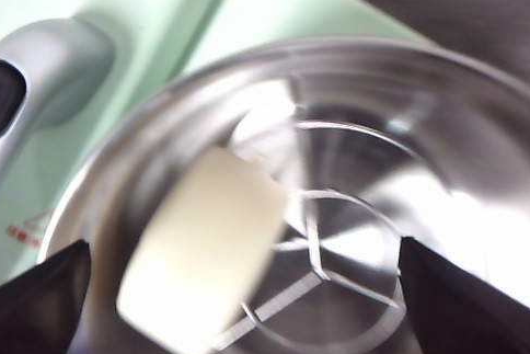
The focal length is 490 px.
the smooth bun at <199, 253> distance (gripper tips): 1.7 centimeters
